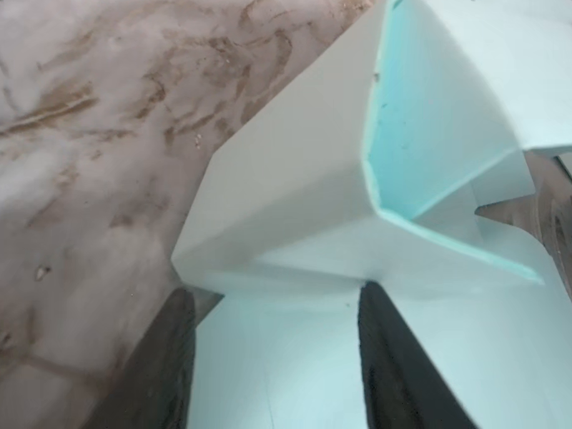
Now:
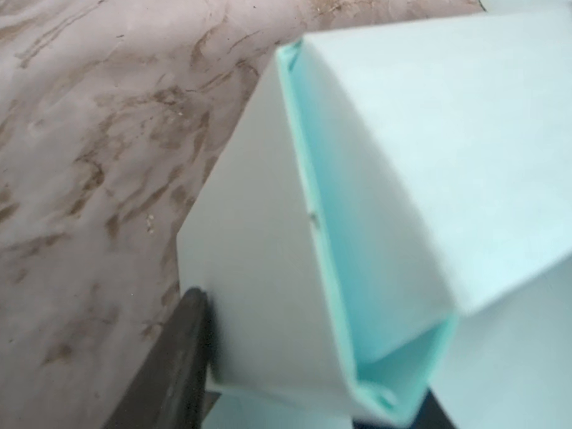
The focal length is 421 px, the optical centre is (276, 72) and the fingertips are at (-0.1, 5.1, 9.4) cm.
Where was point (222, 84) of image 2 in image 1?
[262, 46]
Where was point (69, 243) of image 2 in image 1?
[135, 140]
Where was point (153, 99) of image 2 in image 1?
[207, 44]
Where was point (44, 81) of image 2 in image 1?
[123, 6]
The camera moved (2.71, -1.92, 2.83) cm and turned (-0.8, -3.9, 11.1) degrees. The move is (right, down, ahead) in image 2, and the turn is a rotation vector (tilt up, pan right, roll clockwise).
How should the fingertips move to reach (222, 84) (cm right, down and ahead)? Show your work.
Match in image 1: (262, 46)
Lens distortion: small
Without the rotation = (262, 46) rotated by (0.8, 3.9, -11.1) degrees = (285, 41)
Parallax in x = 285 - 222 = 63 px
Pixels from centre = 285 - 276 = 9 px
Depth = (focal length × move right - pixels from centre × move ahead) / parallax = (421 × 2.71 - 9 × 2.83) / 63 = (1140.91 - 25.47) / 63 = 1115.44 / 63 = 17.7 cm
Right of the camera = (x - centre x) × depth / focal length = (222 - 276) × 17.7 / 421 = -2.3 cm
Down from the camera = (y - centre y) × depth / focal length = (84 - 72) × 17.7 / 421 = 0.5 cm
From the fingertips = (right, down, depth) - fingertips = (-2.3, 0.5, 17.7) - (-0.1, 5.1, 9.4) = (-2.2, -4.6, 8.3) cm
Between the fingers? no
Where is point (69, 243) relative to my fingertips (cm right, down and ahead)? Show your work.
Match in image 1: (135, 140)
Lens distortion: small
Without the rotation = (135, 140) rotated by (0.8, 3.9, -11.1) degrees = (181, 155)
Parallax in x = 181 - 69 = 112 px
Pixels from centre = 181 - 276 = -95 px
Depth = (focal length × move right - pixels from centre × move ahead) / parallax = (421 × 2.71 - (-95) × 2.83) / 112 = (1140.91 - (-268.85)) / 112 = 1409.76 / 112 = 12.6 cm
Right of the camera ≈ -6.2 cm
Down from the camera ≈ 4.8 cm
From the fingertips = (right, down, depth) - fingertips = (-6.2, 4.8, 12.6) - (-0.1, 5.1, 9.4) = (-6.1, -0.3, 3.2) cm
Between the fingers? no
